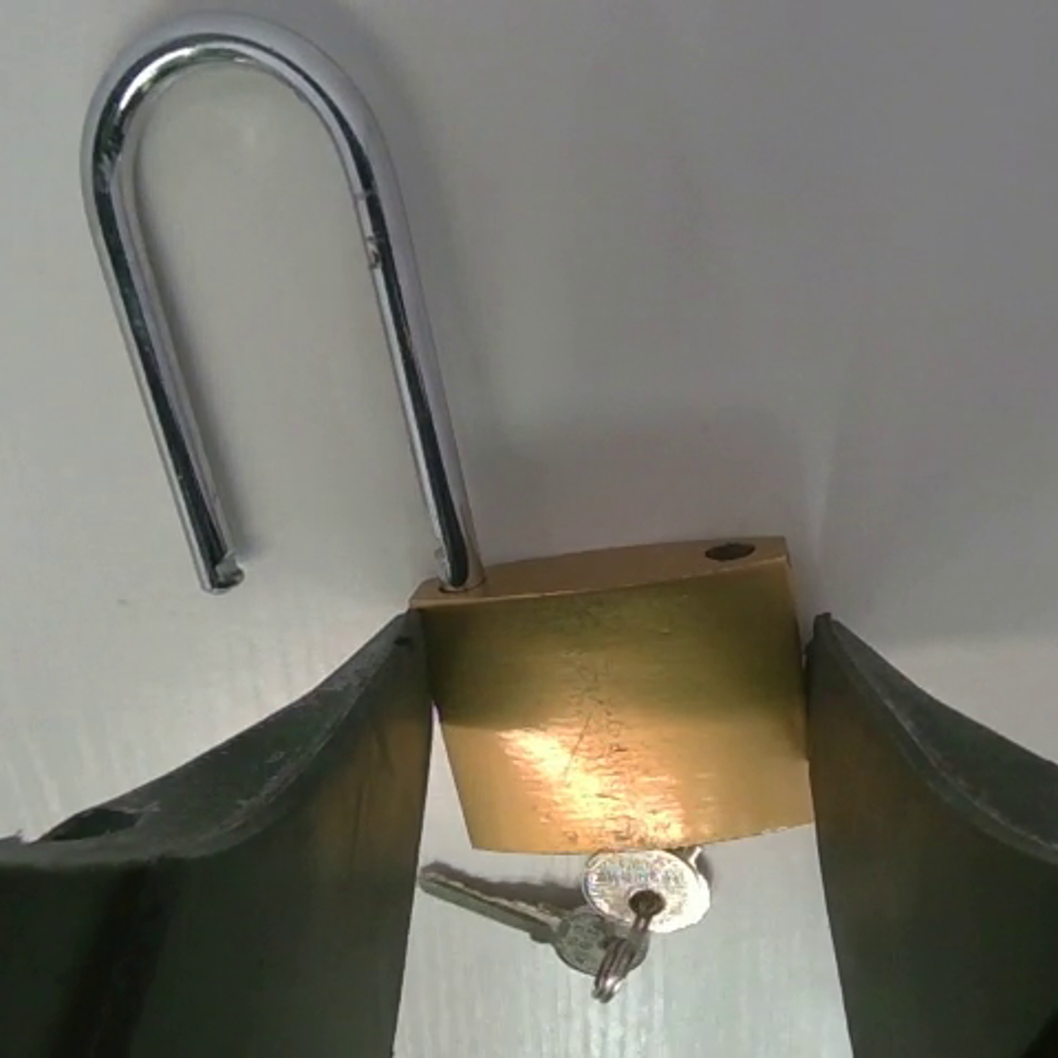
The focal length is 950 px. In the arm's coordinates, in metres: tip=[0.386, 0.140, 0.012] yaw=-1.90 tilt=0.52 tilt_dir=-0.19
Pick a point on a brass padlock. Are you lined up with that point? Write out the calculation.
Brass padlock: pixel (620, 706)
Going straight down, the gripper lands at: (625, 636)
Gap right in the picture ≈ 0.000 m
Gap up in the picture ≈ -0.009 m
Picture right, in the arm's axes = (cos(yaw), sin(yaw)) = (cos(-1.90), sin(-1.90)) = (-0.323, -0.946)
Picture up, in the arm's axes = (-sin(yaw), cos(yaw)) = (0.946, -0.323)
Move = gap right × picture right + gap up × picture up = 0.000 × (-0.323, -0.946) + (-0.009) × (0.946, -0.323) = (-0.009, 0.003) m
New position = tip + move = (0.386, 0.140) + (-0.009, 0.003) = (0.377, 0.143) m
Length of the move = √((-0.009)² + 0.003²) = 0.009 m
Lined up (within 0.02 m)? 0.009 < 0.02, so yes
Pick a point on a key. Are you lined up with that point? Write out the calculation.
Key: pixel (646, 887)
Going straight down, the gripper lands at: (625, 636)
Gap right in the picture ≈ 0.004 m
Gap up in the picture ≈ -0.050 m
Picture right, in the arm's axes = (cos(yaw), sin(yaw)) = (cos(-1.90), sin(-1.90)) = (-0.323, -0.946)
Picture up, in the arm's axes = (-sin(yaw), cos(yaw)) = (0.946, -0.323)
Move = gap right × picture right + gap up × picture up = 0.004 × (-0.323, -0.946) + (-0.050) × (0.946, -0.323) = (-0.049, 0.012) m
New position = tip + move = (0.386, 0.140) + (-0.049, 0.012) = (0.337, 0.152) m
Length of the move = √((-0.049)² + 0.012²) = 0.050 m
Lined up (within 0.02 m)? 0.050 ≥ 0.02, so no
